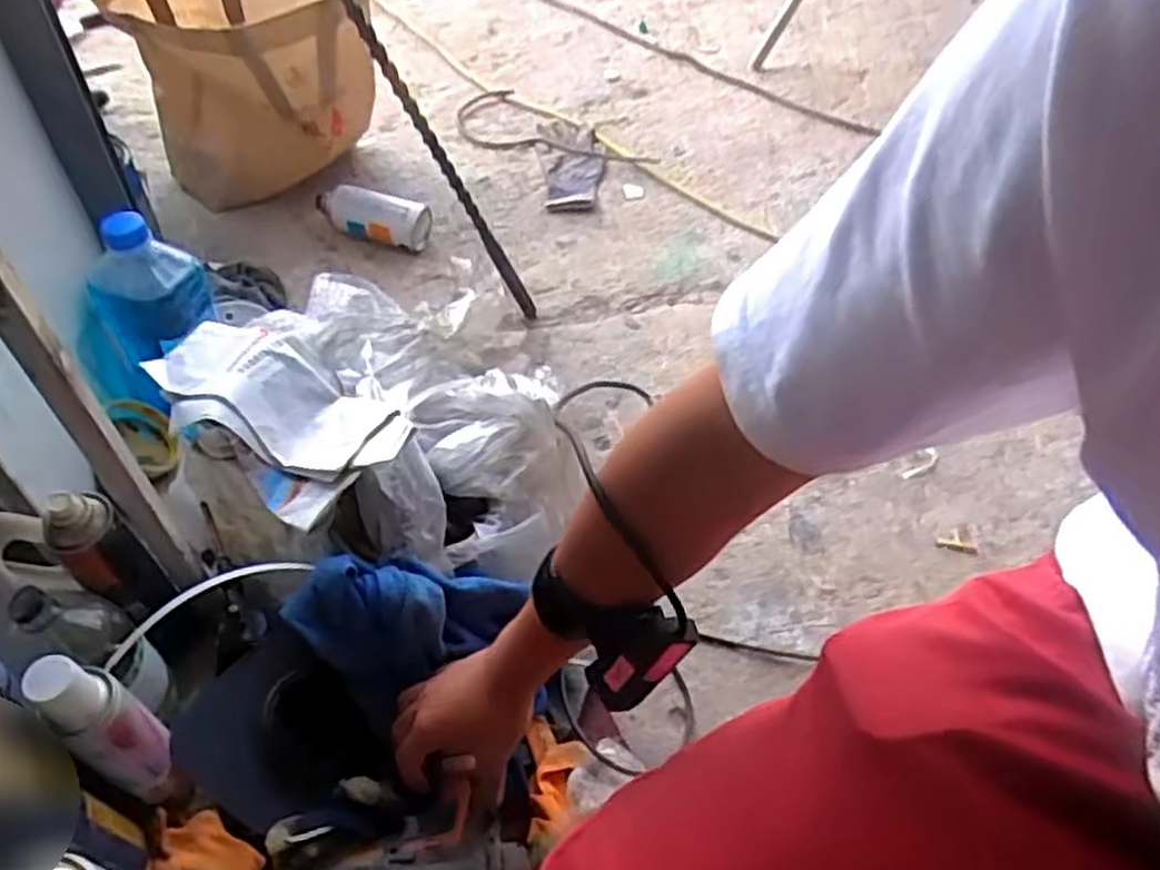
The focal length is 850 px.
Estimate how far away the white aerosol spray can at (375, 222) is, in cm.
115.5
